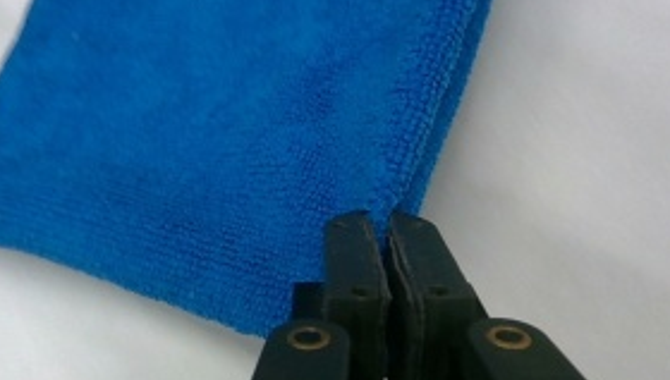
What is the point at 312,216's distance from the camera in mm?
145

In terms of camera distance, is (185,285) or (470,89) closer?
(185,285)

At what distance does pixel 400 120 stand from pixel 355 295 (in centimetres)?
7.7

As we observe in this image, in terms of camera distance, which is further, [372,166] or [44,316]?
[44,316]

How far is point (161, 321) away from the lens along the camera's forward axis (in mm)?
161

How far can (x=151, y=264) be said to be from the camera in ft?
0.499

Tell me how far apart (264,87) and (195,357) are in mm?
90

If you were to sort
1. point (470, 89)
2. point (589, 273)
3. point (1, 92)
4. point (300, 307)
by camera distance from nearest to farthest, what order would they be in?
point (300, 307) < point (589, 273) < point (470, 89) < point (1, 92)

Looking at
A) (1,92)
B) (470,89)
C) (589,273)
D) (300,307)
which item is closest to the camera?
(300,307)

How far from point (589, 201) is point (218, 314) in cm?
10.7

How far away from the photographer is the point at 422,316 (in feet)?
0.248

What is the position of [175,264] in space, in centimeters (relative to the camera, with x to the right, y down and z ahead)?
(-4.6, 2.2, 15.0)

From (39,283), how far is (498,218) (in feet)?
0.502

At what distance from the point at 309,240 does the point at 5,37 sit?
178 mm

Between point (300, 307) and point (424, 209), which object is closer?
point (300, 307)

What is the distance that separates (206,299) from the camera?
140 millimetres

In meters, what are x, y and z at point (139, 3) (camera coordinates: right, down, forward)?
(-0.075, -0.071, 0.201)

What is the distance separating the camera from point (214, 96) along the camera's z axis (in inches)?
7.06

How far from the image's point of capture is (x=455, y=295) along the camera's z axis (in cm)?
7.6

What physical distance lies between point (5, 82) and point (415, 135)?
16.7cm

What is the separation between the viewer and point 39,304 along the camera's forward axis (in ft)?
0.564

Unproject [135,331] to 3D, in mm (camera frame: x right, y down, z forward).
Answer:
(-63, 45, 161)

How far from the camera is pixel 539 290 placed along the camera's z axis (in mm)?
140
